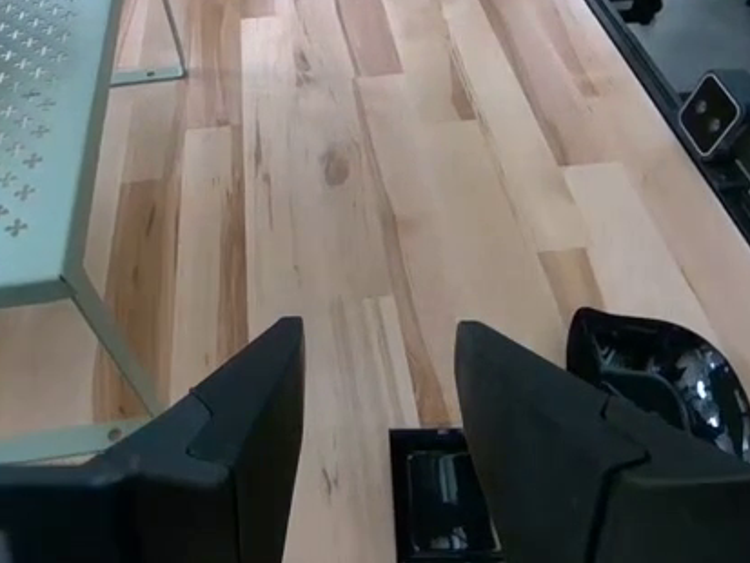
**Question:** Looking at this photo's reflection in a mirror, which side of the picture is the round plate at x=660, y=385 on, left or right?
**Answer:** Left.

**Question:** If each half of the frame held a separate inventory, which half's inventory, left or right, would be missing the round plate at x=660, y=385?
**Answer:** Left.

